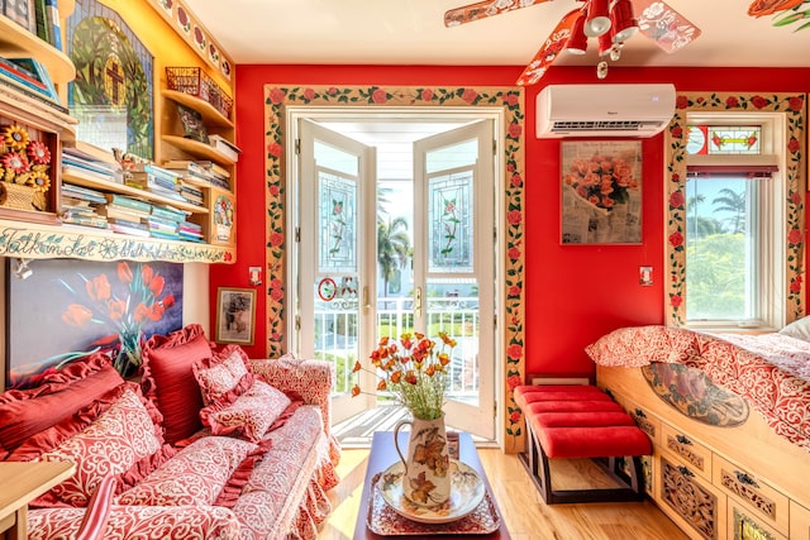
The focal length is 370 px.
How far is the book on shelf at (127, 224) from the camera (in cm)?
155.9
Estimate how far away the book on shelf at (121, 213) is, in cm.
150.0
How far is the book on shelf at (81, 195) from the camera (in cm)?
134.6
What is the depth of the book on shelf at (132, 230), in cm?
154.2
